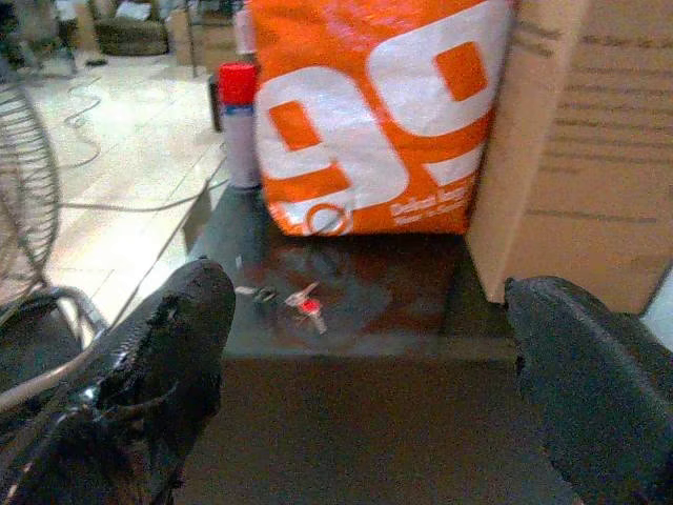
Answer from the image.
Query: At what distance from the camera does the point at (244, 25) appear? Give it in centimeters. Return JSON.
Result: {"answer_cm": 51}
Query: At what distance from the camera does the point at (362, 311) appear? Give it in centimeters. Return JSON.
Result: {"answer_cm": 46}
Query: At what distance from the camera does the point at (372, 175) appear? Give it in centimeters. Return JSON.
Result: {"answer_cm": 51}
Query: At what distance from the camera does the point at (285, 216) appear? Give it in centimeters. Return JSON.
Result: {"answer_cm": 56}
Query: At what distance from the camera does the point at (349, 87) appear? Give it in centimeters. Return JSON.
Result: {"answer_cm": 47}
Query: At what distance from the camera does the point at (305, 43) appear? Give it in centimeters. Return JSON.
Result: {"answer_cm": 46}
